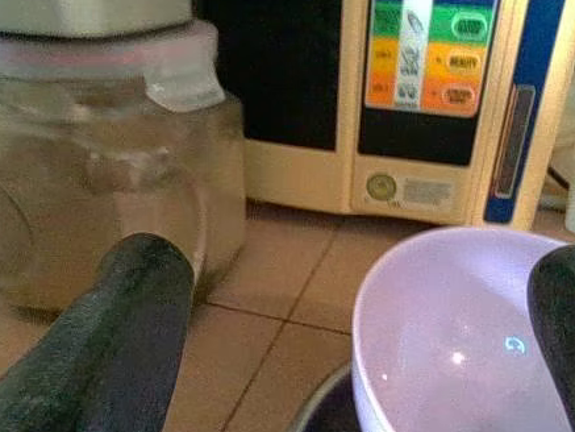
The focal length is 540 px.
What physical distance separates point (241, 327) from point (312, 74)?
15.8cm

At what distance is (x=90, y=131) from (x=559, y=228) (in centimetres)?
33.6

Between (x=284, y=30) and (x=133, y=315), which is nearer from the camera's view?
(x=133, y=315)

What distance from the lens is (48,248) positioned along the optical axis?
0.859ft

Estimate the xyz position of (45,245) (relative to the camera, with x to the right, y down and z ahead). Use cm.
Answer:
(-11.5, 1.5, 26.2)

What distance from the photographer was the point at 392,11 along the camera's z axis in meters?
0.301

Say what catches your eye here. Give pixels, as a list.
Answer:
- tall cream-and-blue water ionizer appliance [455,67]

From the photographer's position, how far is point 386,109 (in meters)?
0.324

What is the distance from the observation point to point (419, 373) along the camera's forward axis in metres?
0.203

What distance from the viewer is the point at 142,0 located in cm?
24.1

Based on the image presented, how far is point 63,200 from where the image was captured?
24.6cm

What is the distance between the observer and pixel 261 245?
35.7cm

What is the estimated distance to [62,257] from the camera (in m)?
0.262

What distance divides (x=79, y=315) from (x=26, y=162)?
0.193 m

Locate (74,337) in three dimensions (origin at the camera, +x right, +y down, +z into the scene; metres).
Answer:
(-0.027, 0.016, 0.069)

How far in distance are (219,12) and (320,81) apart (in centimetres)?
7.4

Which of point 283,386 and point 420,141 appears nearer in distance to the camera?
point 283,386

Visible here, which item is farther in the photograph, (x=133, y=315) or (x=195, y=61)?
(x=195, y=61)
